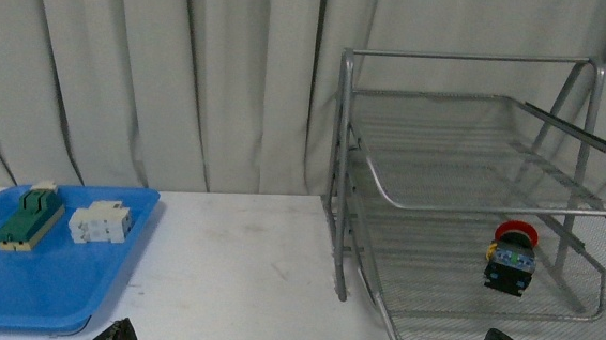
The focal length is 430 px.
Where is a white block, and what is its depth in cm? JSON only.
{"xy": [100, 223], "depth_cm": 59.7}
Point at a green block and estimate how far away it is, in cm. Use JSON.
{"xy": [29, 216], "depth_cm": 62.1}
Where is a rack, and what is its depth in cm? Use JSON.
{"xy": [346, 165], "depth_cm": 51.2}
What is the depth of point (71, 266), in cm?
56.1
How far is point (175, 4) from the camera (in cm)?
57.5
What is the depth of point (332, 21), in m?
0.582
